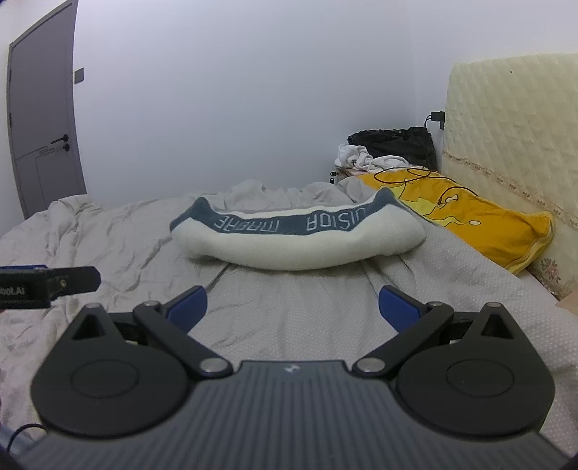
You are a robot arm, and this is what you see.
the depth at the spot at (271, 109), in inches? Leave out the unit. 46.8
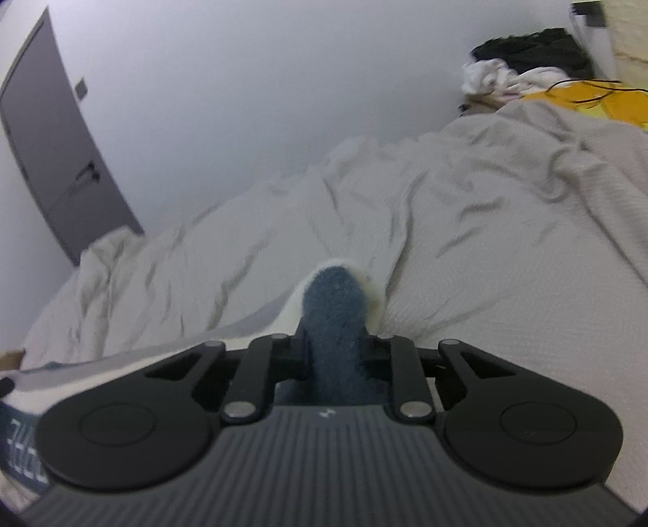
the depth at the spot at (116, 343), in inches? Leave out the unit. 14.1
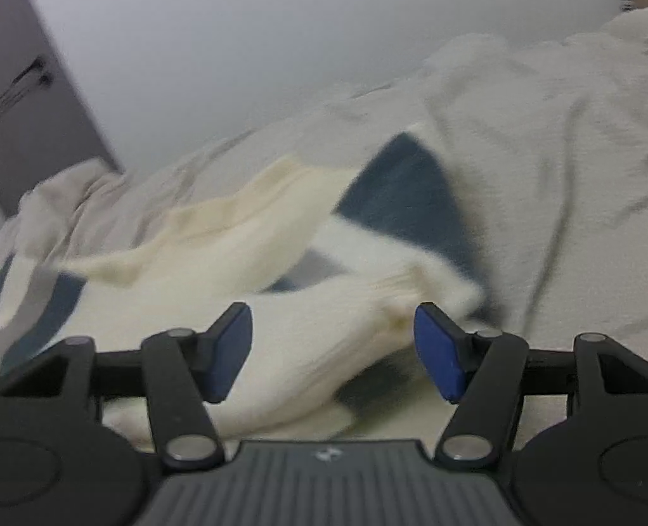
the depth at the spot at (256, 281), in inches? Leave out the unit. 14.2
